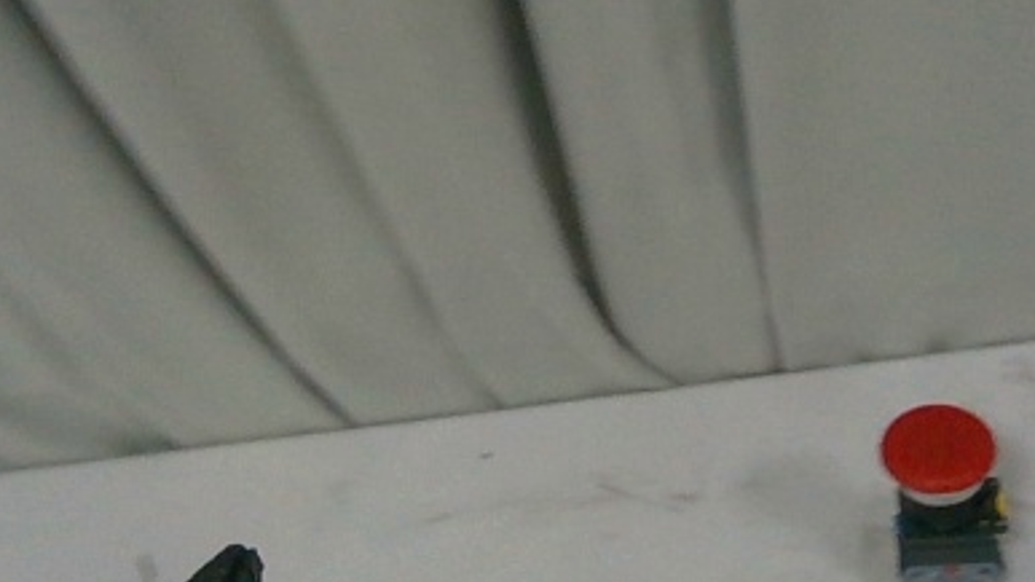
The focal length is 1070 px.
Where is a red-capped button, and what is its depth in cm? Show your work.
Pixel: (939, 446)
Edges: (882, 460), (993, 438)
Size in pixels = √((993 − 882)² + (460 − 438)²) = 113 px
Real size ≈ 3.7 cm
Depth = focal length × real size ÷ size in pixels = 1070 × 3.7 ÷ 113 = 35.0 cm
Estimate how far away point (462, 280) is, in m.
0.454
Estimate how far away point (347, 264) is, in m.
0.460
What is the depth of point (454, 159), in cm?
40.2
